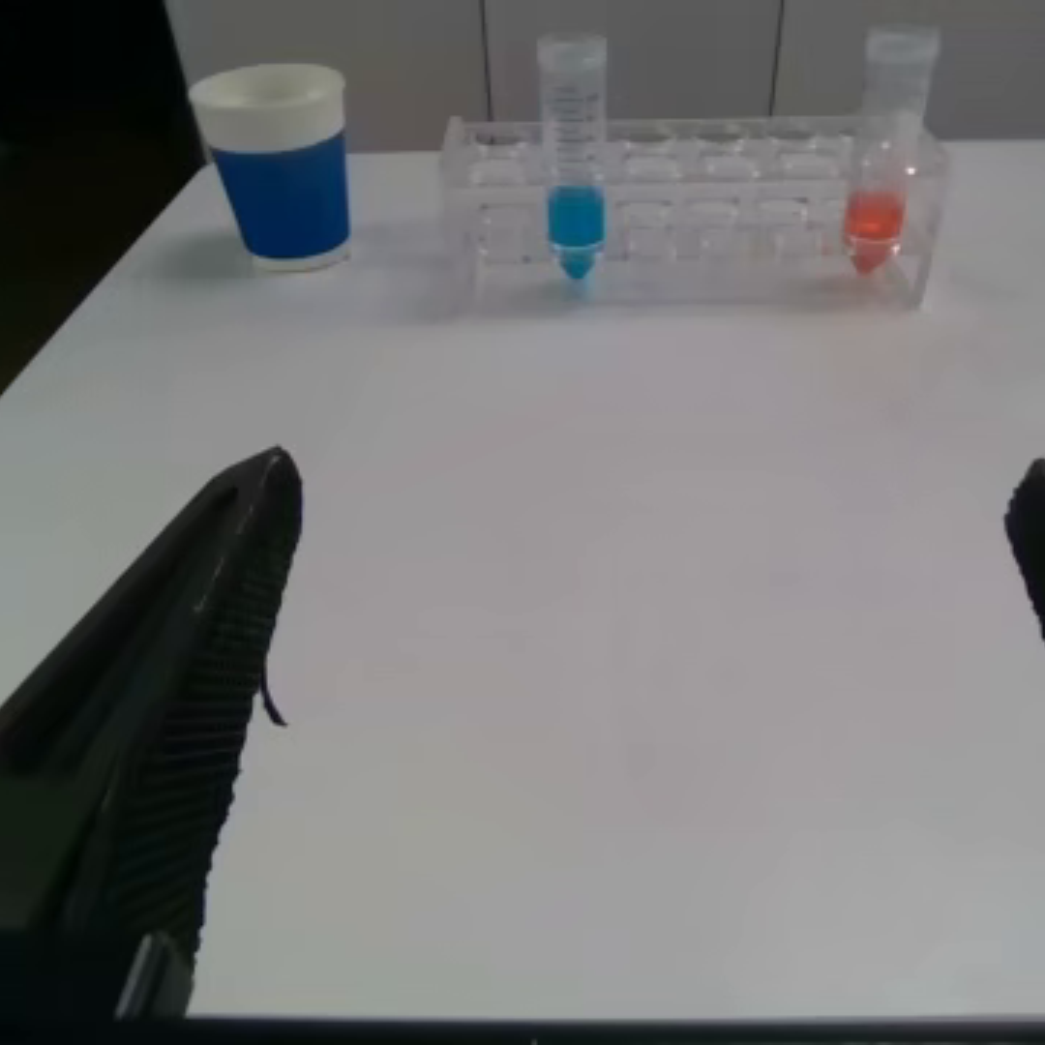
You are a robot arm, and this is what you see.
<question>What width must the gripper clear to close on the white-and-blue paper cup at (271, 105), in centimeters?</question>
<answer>6.4 centimeters</answer>
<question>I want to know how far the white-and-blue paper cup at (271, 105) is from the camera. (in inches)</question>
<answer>17.8 inches</answer>
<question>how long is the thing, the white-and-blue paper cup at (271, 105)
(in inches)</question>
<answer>4.2 inches</answer>
